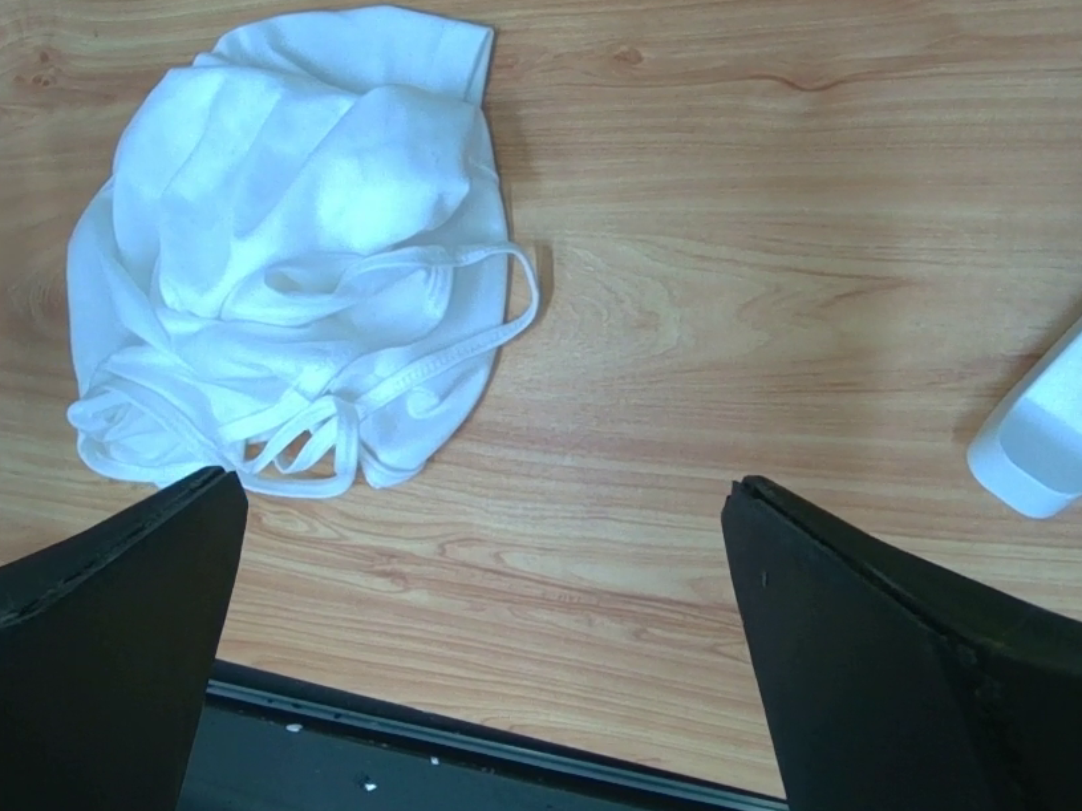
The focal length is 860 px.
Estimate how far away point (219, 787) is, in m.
0.415
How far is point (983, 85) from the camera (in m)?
0.252
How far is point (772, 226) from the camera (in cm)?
28.2
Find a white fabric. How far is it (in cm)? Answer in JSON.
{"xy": [288, 250], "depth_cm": 29.3}
